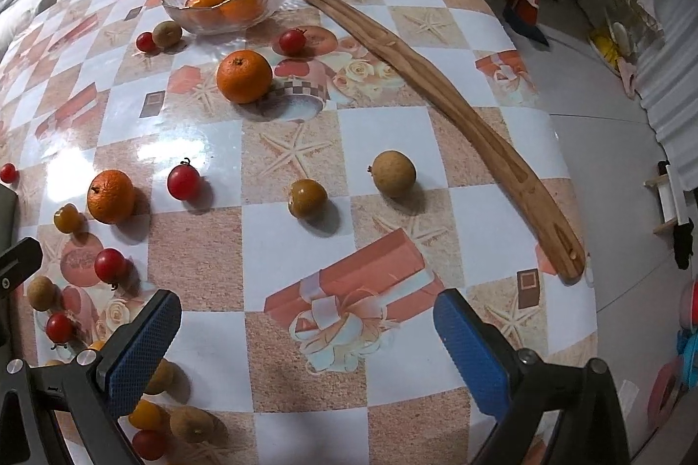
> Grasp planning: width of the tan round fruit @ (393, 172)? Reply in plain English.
A gripper closing on the tan round fruit @ (393, 172) needs an opening of about 2.6 cm.
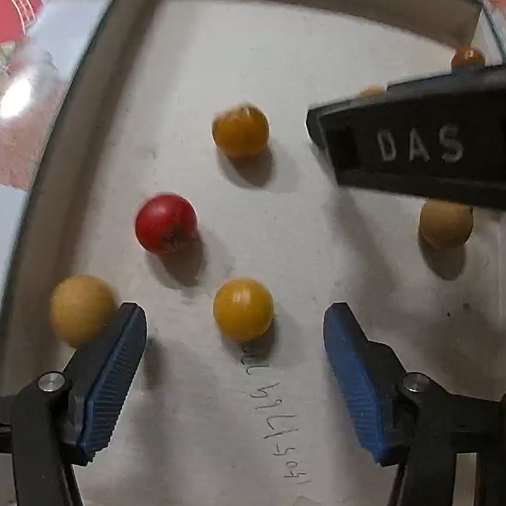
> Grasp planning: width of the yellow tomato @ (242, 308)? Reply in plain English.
A gripper closing on the yellow tomato @ (242, 308) needs an opening of about 2.0 cm.
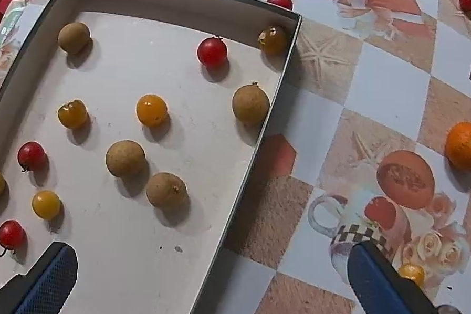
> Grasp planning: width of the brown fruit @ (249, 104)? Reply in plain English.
A gripper closing on the brown fruit @ (249, 104) needs an opening of about 2.6 cm.
